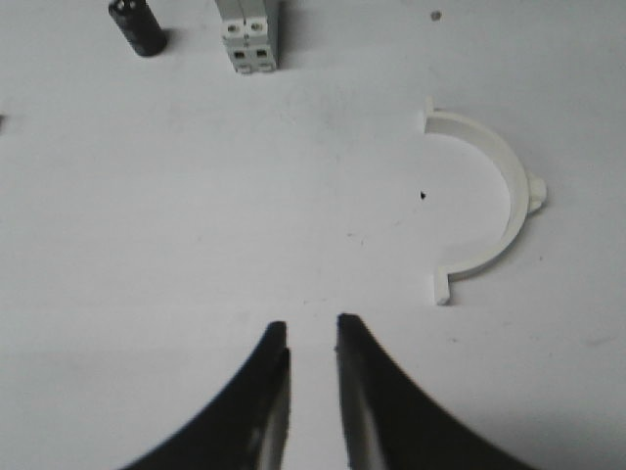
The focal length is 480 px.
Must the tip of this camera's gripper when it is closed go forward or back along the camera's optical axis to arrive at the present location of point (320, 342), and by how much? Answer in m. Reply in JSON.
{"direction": "forward", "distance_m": 0.191}

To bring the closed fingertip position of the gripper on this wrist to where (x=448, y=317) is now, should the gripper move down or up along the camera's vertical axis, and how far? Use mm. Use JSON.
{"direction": "down", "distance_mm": 27}

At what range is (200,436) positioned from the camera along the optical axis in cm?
6.9

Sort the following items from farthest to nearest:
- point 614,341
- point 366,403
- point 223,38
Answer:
point 223,38, point 614,341, point 366,403

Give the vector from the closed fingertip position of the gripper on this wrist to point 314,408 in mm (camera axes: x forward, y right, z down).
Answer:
(176, 0, 80)

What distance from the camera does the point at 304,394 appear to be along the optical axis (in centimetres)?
29.7

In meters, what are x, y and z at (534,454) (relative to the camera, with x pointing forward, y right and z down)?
(0.270, 0.125, 0.129)

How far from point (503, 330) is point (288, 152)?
19.2 cm

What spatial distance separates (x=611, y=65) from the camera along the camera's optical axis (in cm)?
35.9

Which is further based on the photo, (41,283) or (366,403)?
(41,283)

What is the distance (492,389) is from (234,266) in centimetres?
18.0

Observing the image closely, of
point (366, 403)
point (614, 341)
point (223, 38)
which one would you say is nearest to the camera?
point (366, 403)

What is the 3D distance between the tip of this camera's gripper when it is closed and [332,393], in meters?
0.193

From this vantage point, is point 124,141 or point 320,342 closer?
point 320,342

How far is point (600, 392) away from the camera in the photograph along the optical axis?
0.914 feet

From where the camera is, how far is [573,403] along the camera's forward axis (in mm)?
278

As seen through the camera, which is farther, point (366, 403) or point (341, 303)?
point (341, 303)

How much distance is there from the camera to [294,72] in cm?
39.1

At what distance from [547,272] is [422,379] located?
0.345ft

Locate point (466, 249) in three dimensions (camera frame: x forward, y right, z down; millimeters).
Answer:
(320, 103, 17)

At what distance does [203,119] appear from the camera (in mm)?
383

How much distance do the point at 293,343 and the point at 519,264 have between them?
0.504ft

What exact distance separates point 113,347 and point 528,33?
382mm

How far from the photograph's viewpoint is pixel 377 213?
336mm

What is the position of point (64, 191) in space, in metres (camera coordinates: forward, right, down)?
(0.373, -0.189, -0.025)

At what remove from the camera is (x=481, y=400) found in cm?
28.4

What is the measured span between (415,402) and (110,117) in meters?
0.383
